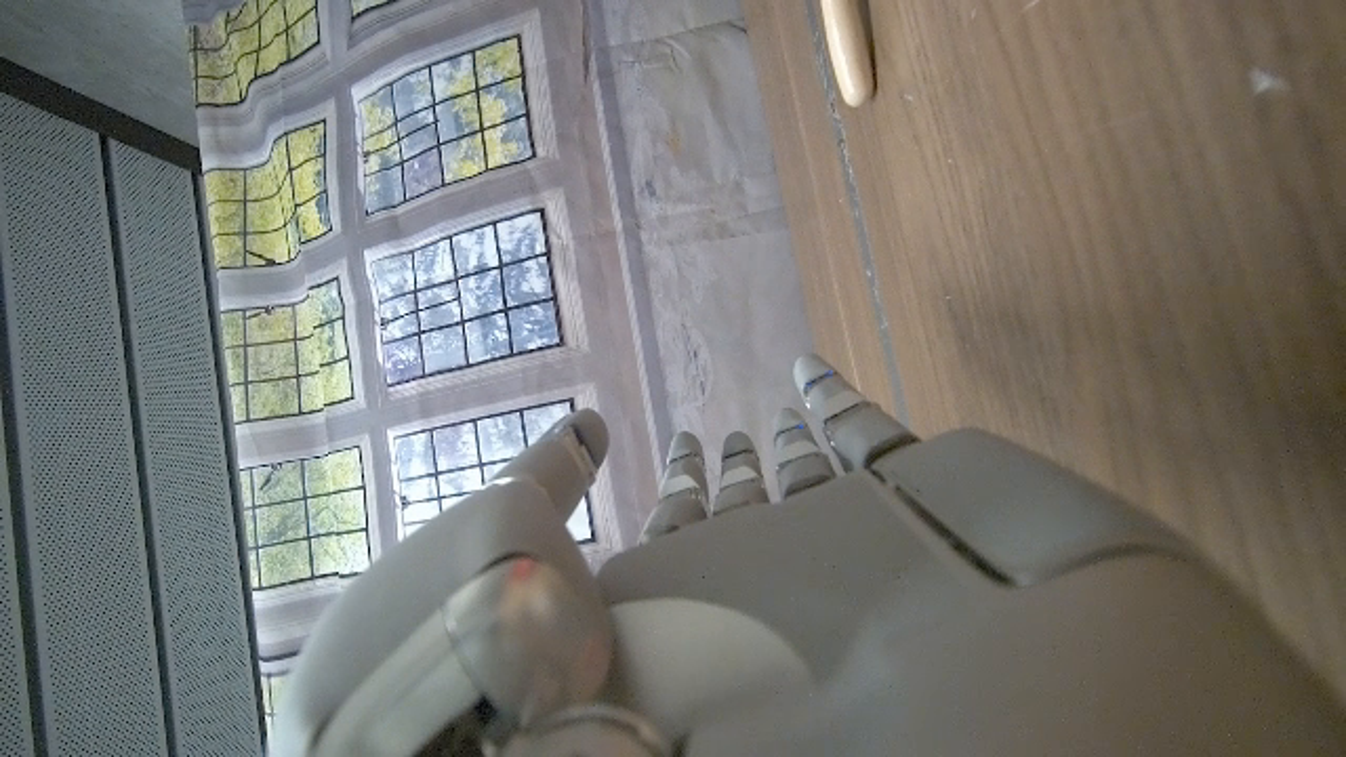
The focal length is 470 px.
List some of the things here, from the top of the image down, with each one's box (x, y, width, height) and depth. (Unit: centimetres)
window print curtain: [185, 0, 391, 608], 65.4 cm
beige wooden stick: [820, 0, 55, 107], 23.1 cm
grey perforated panel: [111, 143, 150, 612], 110.3 cm

